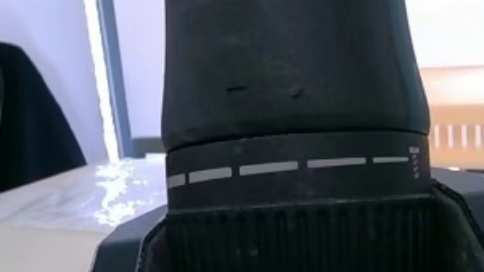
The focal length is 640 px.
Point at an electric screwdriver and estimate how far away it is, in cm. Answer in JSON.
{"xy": [295, 118], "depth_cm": 7.7}
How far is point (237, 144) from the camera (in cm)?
7.9
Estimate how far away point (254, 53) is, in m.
0.079
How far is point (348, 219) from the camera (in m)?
0.077
